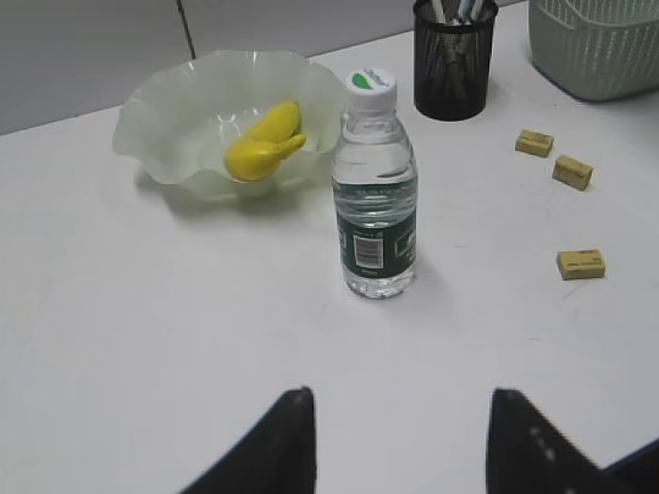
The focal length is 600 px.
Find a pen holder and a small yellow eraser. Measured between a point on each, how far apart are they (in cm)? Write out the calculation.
Pen holder: pixel (453, 49), depth: about 57.3 cm
Small yellow eraser: pixel (583, 262), depth: about 47.2 cm
Difference in the image plane: about 22.4 cm
Depth difference = 57.3 - 47.2 = 10.1 cm
Straight-line distance = sqrt(difference in the image plane^2 + depth difference^2) = sqrt(22.4^2 + 10.1^2) = 24.6 cm
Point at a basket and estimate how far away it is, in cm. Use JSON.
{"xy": [604, 49], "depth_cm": 58.4}
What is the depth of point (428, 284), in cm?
47.5
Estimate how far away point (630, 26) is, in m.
0.56
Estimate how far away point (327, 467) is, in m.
0.37
